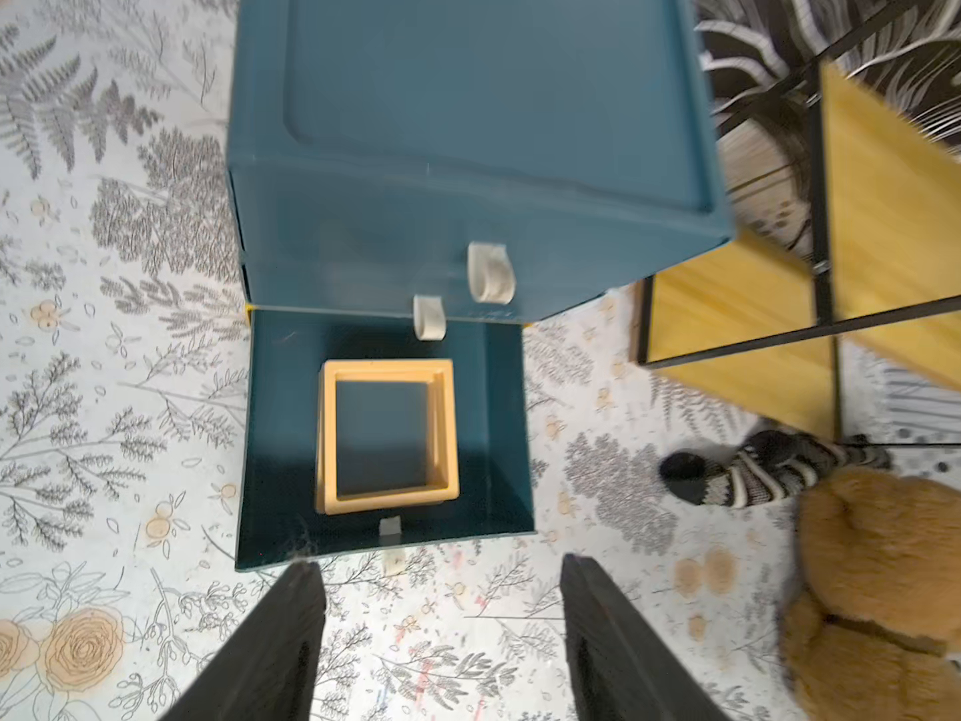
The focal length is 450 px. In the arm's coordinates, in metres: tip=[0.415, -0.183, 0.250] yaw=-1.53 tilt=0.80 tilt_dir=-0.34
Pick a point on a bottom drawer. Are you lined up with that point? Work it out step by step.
Bottom drawer: at (286, 530)
Spot straight below the gripper: (315, 490)
Gap right in the image ≈ -0.014 m
Gap up in the image ≈ -0.025 m
Image right, in the arm's axes = (cos(yaw), sin(yaw)) = (cos(-1.53), sin(-1.53)) = (0.041, -0.999)
Image up, in the arm's axes = (-sin(yaw), cos(yaw)) = (0.999, 0.041)
Move = gap right × image right + gap up × image up = -0.014 × (0.041, -0.999) + (-0.025) × (0.999, 0.041) = (-0.026, 0.013) m
Target = tip + move = (0.415, -0.183) + (-0.026, 0.013) = (0.389, -0.170) m
Length of the move = √((-0.026)² + 0.013²) = 0.029 m
Lined up (within 0.02 m)? 0.029 ≥ 0.02, so no
